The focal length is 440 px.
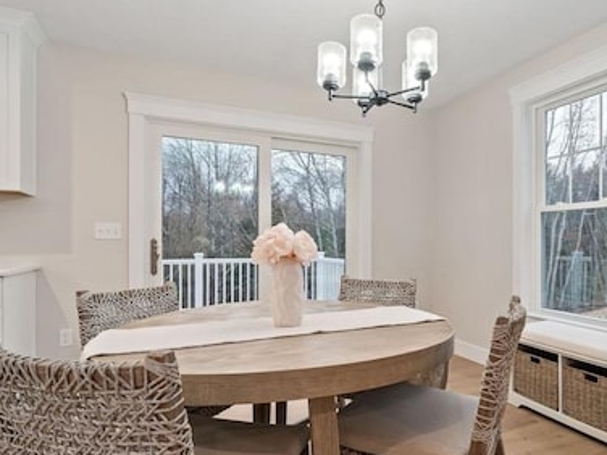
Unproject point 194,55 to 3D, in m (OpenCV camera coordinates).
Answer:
(-0.77, -1.27, 3.49)

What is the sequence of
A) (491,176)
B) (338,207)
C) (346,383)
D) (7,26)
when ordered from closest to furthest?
(346,383) → (7,26) → (491,176) → (338,207)

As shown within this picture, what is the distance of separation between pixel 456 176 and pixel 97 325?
10.4ft

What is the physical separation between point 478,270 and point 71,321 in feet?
10.2

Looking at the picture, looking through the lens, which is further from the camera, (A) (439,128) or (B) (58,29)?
(A) (439,128)

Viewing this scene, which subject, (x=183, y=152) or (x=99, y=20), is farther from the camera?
(x=183, y=152)

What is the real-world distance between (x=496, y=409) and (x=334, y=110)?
10.8 feet

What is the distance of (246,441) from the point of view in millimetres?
1330

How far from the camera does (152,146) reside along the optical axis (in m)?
3.65

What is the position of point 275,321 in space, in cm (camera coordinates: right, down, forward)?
(-9, 35, 169)

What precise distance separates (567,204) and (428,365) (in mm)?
2312

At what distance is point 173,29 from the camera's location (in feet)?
10.2

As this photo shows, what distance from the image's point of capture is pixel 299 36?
3.05 m

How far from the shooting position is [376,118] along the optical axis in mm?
4163

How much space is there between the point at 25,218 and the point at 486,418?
10.5 ft

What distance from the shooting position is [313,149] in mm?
4096

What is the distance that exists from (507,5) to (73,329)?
11.5 feet

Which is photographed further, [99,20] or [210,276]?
[210,276]

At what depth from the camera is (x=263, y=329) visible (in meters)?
1.62

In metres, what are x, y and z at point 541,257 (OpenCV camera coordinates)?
(1.84, 0.23, 3.15)

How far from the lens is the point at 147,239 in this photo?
11.8 feet

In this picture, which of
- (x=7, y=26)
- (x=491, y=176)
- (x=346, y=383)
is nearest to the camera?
(x=346, y=383)

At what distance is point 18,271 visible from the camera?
2.92 metres
